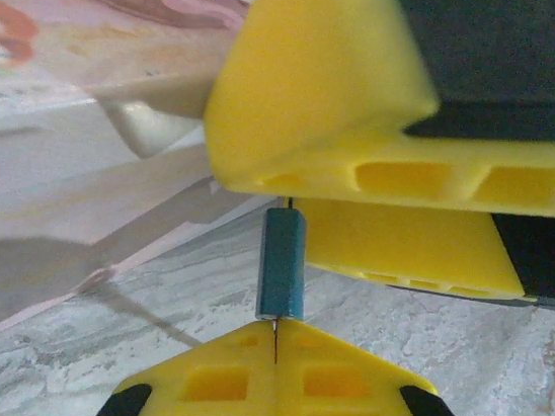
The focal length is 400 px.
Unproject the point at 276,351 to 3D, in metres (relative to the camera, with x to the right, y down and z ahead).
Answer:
(0.000, 0.027, 0.076)

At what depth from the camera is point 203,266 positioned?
0.141 metres

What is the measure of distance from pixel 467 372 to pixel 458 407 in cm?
1.8

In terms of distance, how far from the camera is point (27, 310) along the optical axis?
0.334 feet

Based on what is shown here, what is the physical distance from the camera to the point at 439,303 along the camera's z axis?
0.188m

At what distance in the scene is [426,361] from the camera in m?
0.166

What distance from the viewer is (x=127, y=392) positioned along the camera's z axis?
0.063 m

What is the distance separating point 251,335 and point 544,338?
196 mm

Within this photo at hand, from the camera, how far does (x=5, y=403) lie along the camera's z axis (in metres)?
0.096

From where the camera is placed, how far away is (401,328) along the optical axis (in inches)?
6.66

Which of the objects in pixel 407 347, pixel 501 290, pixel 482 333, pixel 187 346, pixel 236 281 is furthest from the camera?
pixel 482 333

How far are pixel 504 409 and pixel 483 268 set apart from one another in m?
0.109

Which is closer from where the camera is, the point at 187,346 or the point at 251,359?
the point at 251,359

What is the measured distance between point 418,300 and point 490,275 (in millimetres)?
87

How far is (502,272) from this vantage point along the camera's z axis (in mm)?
100

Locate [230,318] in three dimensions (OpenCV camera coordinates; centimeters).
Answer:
(-1.6, 3.8, 13.6)

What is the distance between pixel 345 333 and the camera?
0.508 feet

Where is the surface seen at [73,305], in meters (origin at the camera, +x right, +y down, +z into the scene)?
(-0.060, 0.029, 0.115)

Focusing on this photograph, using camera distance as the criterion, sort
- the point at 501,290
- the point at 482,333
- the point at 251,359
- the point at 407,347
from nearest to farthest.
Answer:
1. the point at 251,359
2. the point at 501,290
3. the point at 407,347
4. the point at 482,333

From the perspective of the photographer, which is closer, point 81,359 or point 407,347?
point 81,359

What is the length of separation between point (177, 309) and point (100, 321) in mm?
24

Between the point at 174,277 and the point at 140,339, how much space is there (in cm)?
2.3

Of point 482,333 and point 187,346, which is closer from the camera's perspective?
point 187,346
